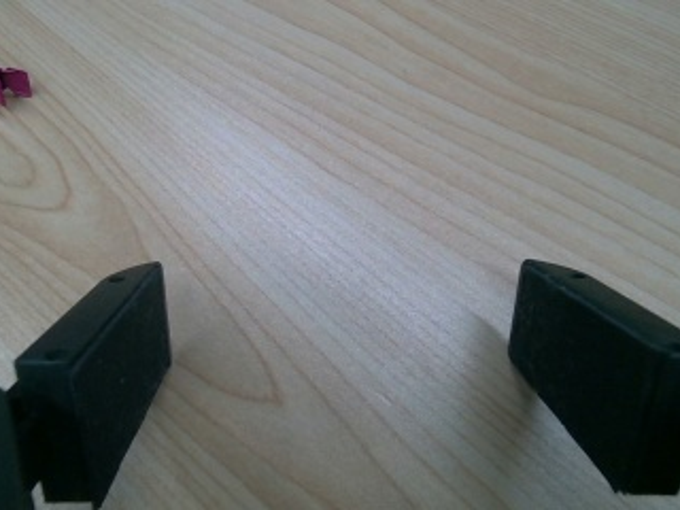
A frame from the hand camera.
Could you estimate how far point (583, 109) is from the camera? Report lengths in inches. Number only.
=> 6.1
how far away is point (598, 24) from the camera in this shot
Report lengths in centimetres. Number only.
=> 17.8
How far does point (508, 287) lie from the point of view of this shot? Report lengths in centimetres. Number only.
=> 12.1
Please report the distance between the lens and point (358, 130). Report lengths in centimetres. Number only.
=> 14.1
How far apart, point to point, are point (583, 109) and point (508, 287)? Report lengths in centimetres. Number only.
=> 7.4
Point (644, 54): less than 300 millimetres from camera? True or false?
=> True.
